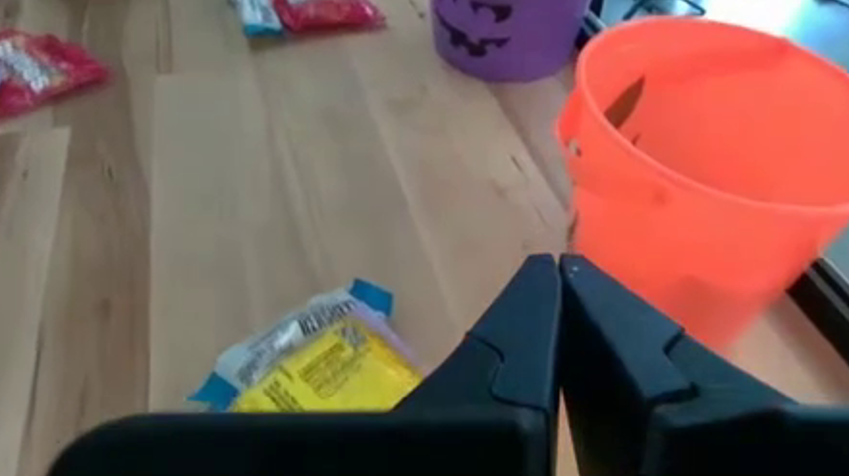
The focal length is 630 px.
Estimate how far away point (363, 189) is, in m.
0.368
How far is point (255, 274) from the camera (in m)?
0.313
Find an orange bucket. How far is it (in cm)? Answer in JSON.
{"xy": [734, 145], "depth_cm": 35.6}
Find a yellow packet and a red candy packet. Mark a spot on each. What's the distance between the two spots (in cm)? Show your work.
Yellow packet: at (348, 374), depth ≈ 25.4 cm
Red candy packet: at (319, 6), depth ≈ 49.5 cm
Difference across the image ≈ 22.9 cm
Depth difference = 49.5 - 25.4 = 24.1 cm
Distance = √(difference across the image² + depth difference²) = √(22.9² + 24.1²) = 33.2 cm
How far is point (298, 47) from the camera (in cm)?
47.3
